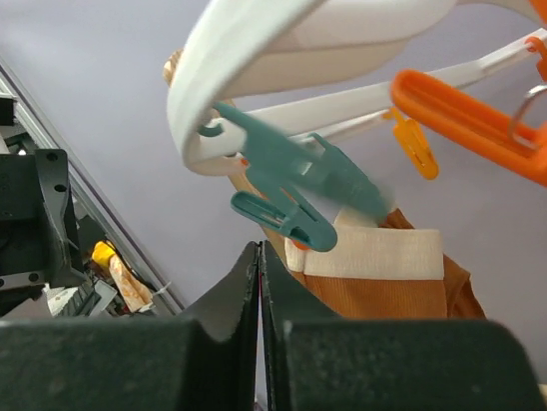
Operator: in the picture how much farther away the spot at column 83, row 156 is than the spot at column 481, row 408
Measure in inches.
Robot: 26 inches
Operator: Compare the depth of the spot at column 68, row 68 and the cream cuff near column 378, row 270. Which is farther?
Robot: the spot at column 68, row 68
Operator: I need to know which of the spot at column 243, row 286 and the spot at column 518, row 81 is farther from the camera.
Robot: the spot at column 518, row 81
